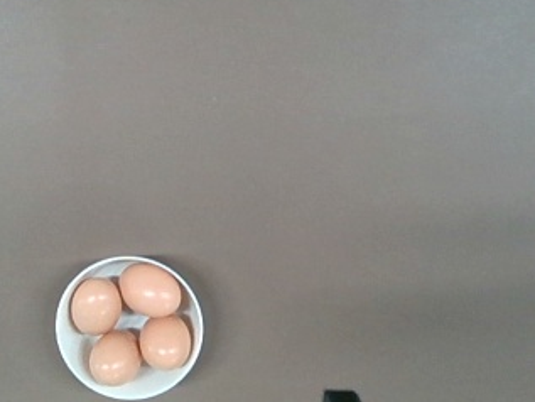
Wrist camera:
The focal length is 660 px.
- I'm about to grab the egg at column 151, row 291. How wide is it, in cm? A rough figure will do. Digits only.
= 5
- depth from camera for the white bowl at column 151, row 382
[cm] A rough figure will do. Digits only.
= 53
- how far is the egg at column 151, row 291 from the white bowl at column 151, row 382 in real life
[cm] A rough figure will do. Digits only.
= 8
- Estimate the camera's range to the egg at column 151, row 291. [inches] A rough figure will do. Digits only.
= 21
